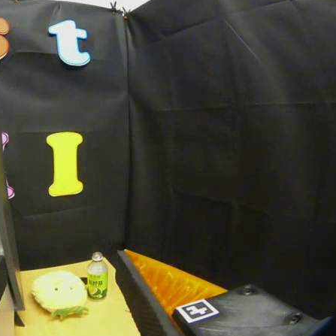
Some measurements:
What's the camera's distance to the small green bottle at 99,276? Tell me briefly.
Around 0.563m.
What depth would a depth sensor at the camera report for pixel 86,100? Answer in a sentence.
That's 0.920m.
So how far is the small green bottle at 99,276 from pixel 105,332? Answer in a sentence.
My estimate is 0.176m.
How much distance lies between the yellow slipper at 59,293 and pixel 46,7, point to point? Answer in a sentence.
It's about 1.204m.
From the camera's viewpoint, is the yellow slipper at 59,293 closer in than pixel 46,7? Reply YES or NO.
YES
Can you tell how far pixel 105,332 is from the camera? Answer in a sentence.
The camera is 0.454m from pixel 105,332.
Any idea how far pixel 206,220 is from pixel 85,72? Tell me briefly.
About 0.812m.
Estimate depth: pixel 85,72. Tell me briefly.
0.902m or so.
